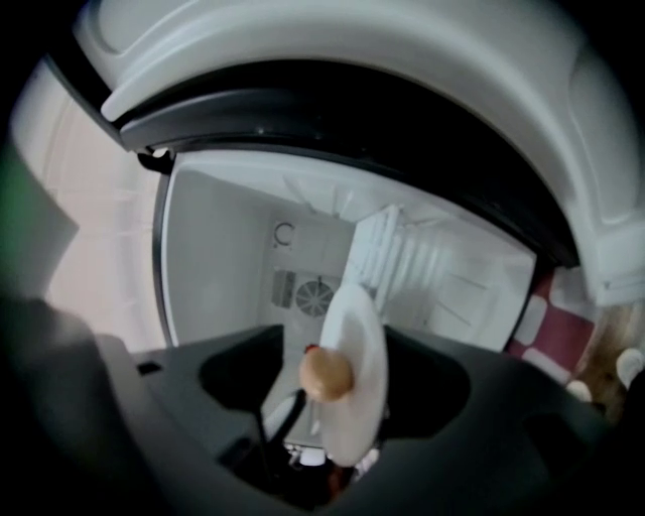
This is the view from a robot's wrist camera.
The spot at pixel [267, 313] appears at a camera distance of 32.5 centimeters.
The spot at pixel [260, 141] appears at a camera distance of 6.0 centimeters.
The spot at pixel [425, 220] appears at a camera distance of 11.8 centimeters.
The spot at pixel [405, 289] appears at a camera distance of 30.3 centimeters.
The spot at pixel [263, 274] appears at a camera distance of 31.0 centimeters.
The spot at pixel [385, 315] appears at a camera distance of 31.5 centimeters.
